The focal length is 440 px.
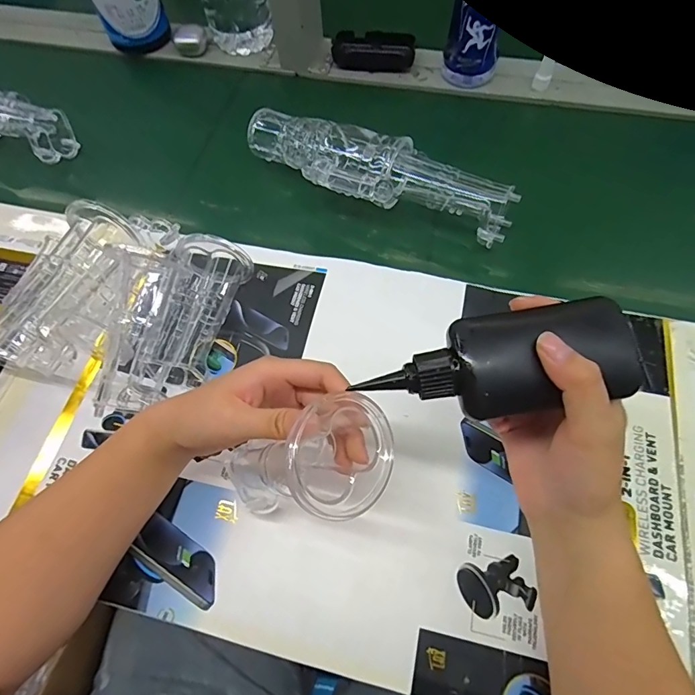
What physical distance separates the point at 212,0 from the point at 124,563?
0.663 meters

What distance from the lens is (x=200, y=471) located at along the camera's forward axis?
1.185 ft

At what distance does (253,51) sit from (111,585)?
67.9cm

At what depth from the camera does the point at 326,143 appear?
0.451 metres

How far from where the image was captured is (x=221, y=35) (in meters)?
0.631

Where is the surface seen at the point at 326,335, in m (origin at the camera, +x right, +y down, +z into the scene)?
(-0.020, -0.012, 0.416)

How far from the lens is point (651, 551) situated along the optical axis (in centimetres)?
33.0

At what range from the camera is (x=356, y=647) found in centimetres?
30.8

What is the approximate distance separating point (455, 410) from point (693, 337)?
0.232m

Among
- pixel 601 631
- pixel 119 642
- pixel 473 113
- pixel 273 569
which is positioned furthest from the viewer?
pixel 473 113

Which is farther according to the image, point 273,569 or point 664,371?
point 664,371

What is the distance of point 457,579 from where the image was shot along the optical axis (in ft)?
1.064

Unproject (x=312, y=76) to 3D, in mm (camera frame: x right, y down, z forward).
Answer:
(-48, -371, 599)

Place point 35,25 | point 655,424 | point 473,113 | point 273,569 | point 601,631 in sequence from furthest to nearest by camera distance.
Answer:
point 35,25 → point 473,113 → point 655,424 → point 273,569 → point 601,631

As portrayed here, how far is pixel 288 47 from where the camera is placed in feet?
1.872

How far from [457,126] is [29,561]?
667mm

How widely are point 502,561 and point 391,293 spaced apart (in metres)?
0.251

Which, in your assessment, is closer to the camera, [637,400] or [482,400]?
[482,400]

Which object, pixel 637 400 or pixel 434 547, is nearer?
pixel 434 547

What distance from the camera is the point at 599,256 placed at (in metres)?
0.641

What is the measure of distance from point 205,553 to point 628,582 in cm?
28.2

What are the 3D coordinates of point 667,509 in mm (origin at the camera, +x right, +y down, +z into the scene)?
(249, 126, 342)

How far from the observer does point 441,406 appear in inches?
15.07
